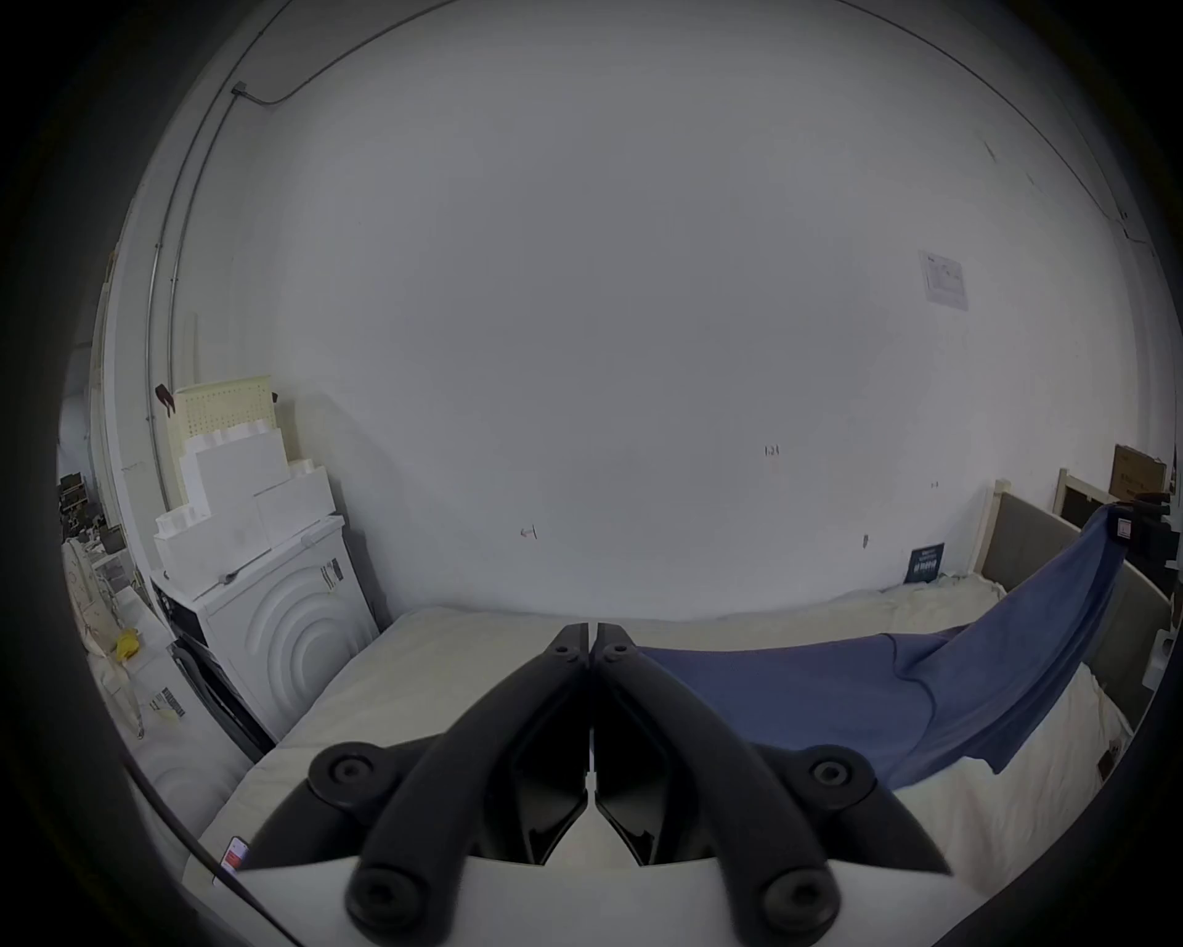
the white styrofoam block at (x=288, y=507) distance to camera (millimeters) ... 739
